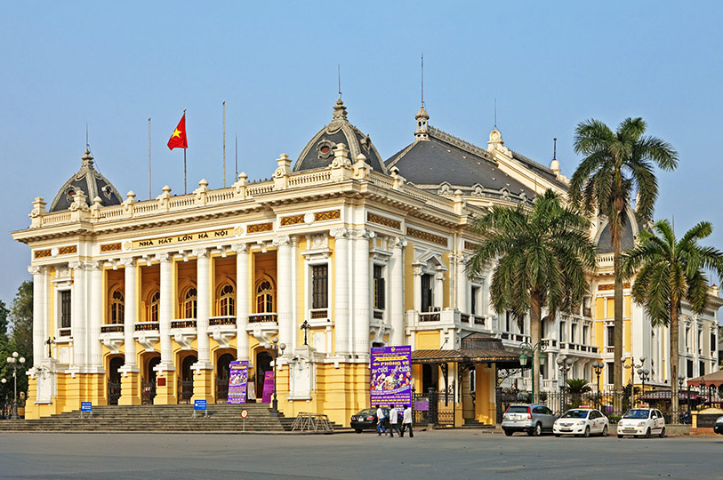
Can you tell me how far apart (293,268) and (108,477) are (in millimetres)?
34177

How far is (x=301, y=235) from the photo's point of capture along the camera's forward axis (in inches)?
2142

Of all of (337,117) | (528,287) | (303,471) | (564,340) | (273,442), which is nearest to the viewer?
(303,471)

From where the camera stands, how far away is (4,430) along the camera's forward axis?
58.1m

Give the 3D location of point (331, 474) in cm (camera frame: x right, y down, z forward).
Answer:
(-64, 497, 2198)

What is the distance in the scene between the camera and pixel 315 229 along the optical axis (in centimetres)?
5362

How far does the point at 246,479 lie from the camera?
66.8ft

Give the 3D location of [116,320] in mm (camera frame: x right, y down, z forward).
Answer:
(-15215, 4989, 64244)

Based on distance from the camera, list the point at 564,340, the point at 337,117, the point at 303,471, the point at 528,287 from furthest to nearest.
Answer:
the point at 564,340 → the point at 337,117 → the point at 528,287 → the point at 303,471

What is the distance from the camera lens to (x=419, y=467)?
24251 mm

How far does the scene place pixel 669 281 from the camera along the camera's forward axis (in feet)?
167

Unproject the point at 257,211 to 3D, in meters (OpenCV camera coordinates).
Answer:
(-5.68, -1.58, 56.62)

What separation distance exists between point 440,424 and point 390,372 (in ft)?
14.9

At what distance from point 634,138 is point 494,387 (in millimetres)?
15969

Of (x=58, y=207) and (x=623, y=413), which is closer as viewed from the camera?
(x=623, y=413)

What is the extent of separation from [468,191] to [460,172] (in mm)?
3110

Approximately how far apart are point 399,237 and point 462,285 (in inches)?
296

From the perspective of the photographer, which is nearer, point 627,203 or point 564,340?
point 627,203

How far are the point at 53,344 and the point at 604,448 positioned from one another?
4051cm

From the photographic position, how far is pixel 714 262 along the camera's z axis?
5157 cm

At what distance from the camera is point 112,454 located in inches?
1134

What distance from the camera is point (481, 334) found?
194 feet

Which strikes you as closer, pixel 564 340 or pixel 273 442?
pixel 273 442
